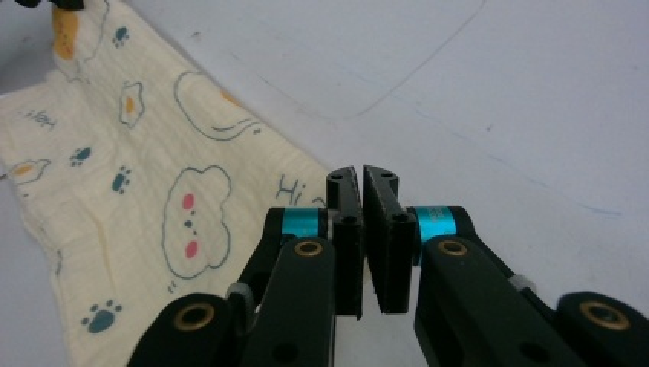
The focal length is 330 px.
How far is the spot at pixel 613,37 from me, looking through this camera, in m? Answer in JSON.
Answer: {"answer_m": 0.170}
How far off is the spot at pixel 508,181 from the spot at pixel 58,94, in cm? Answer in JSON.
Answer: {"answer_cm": 32.7}
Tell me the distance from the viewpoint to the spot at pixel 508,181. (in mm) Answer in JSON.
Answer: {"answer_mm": 146}
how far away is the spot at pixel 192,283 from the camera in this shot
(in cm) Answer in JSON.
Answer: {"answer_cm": 15.5}
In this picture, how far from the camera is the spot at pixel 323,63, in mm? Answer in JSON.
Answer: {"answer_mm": 210}
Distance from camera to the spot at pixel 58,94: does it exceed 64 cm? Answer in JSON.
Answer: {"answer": false}
